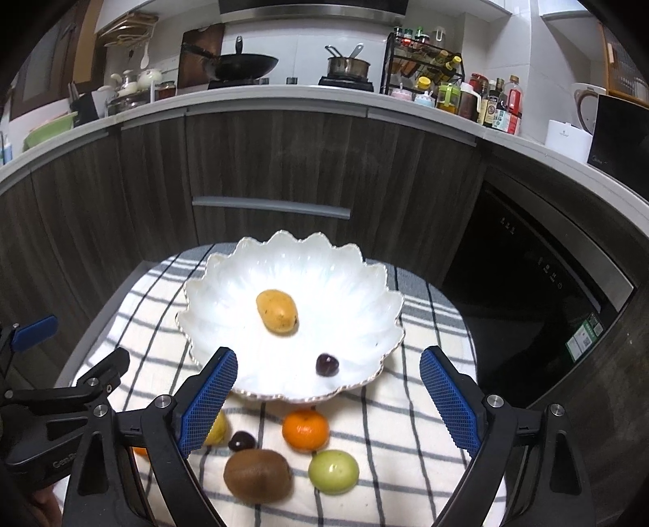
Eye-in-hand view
the spot at [235, 294] depth estimate = 14.4 in
the yellow mango at pixel [277, 311] depth estimate = 12.4 in
the dark cherry at pixel [326, 363] depth estimate = 10.8 in
the spot at [222, 296] depth estimate = 13.6 in
the green fruit at pixel [334, 471] depth estimate = 6.7 in
the black appliance at pixel [528, 304] depth estimate = 16.7 in
depth of the kiwi at pixel [256, 478] = 5.9 in
